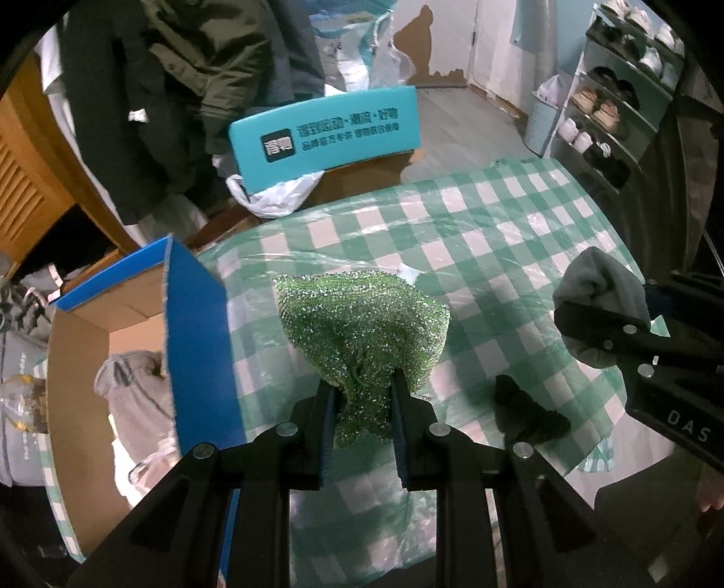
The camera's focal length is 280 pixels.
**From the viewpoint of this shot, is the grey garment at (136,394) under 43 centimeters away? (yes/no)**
yes

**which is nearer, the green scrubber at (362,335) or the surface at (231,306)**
the green scrubber at (362,335)

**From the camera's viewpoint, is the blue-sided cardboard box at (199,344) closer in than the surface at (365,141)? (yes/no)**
yes

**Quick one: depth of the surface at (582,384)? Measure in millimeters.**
232 millimeters

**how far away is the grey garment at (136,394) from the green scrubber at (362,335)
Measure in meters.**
0.250 meters

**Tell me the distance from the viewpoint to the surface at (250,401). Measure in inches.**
9.3 inches

